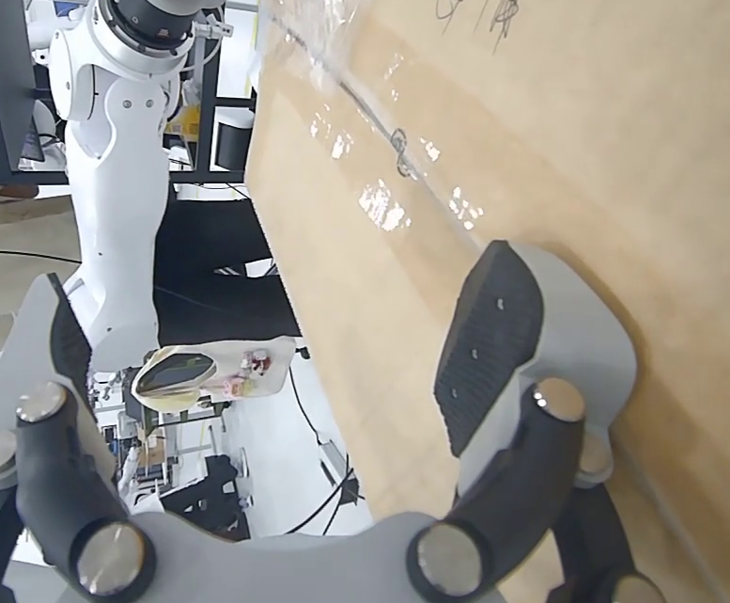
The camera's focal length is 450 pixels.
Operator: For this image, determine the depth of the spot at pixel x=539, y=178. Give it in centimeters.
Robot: 10.2cm
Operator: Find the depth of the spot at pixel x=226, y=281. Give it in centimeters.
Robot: 108.9cm
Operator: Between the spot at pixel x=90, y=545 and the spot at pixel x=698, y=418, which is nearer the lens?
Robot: The spot at pixel x=90, y=545
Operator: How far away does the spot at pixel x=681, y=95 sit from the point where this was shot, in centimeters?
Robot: 7.3cm
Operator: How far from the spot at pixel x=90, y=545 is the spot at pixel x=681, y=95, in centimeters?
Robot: 10.6cm
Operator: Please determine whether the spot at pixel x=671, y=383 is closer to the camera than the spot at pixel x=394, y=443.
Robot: Yep
